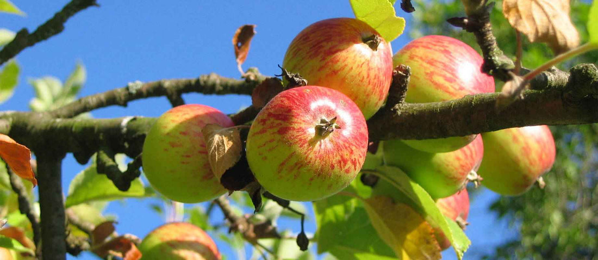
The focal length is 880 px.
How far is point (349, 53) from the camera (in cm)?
51.7
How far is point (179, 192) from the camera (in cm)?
53.8
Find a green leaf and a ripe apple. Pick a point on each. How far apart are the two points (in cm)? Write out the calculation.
Green leaf: pixel (99, 188), depth ≈ 73.8 cm
Ripe apple: pixel (307, 143), depth ≈ 46.7 cm
Offset in the image plane ≈ 17.8 cm
Depth offset = 73.8 − 46.7 = 27.1 cm
Straight-line distance = √(offset in the image plane² + depth offset²) = √(17.8² + 27.1²) = 32.4 cm
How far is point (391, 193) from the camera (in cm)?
62.0
